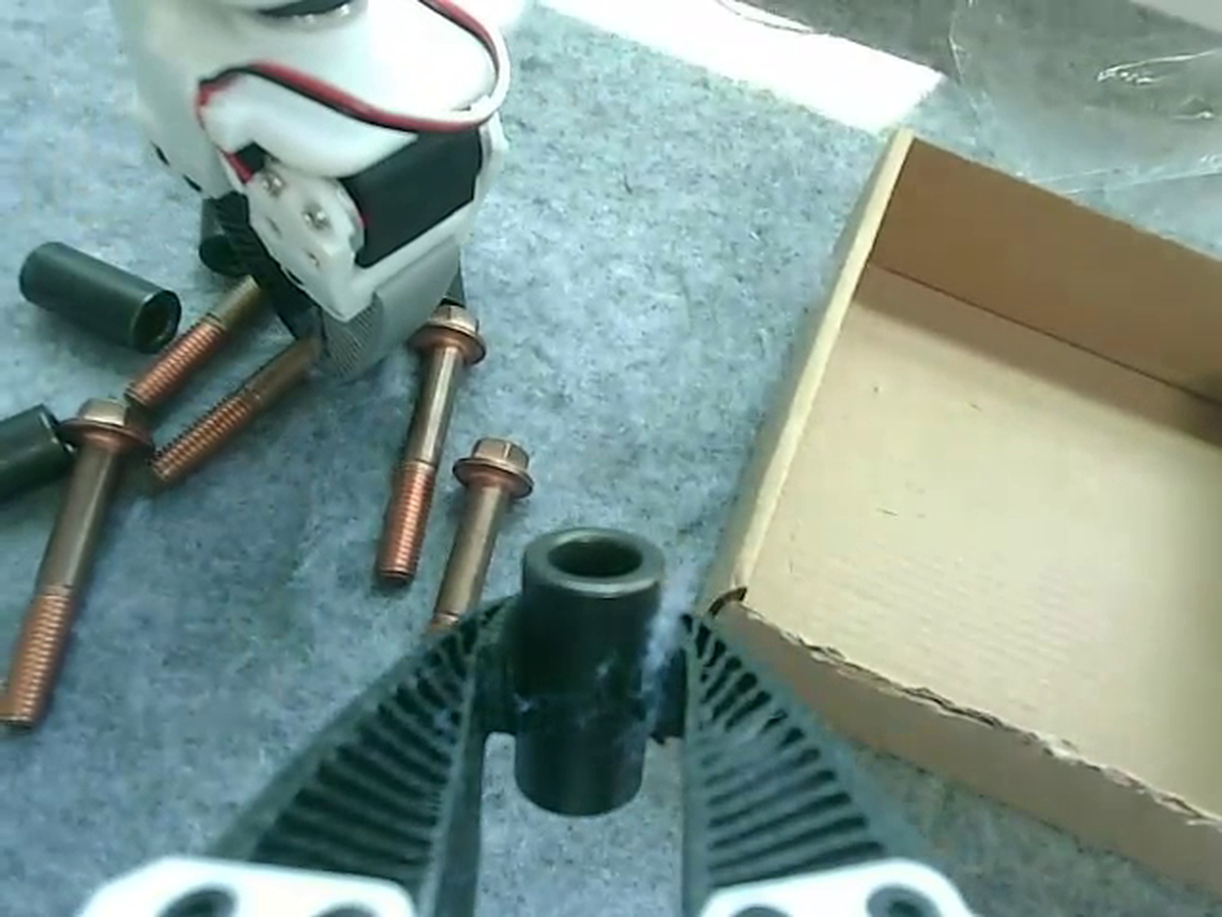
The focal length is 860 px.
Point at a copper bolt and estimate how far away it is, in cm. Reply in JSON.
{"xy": [447, 342], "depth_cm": 22.9}
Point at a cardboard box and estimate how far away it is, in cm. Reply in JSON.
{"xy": [969, 554], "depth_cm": 23.6}
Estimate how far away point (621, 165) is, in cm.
28.9
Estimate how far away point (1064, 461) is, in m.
0.256
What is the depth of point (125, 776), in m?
0.181
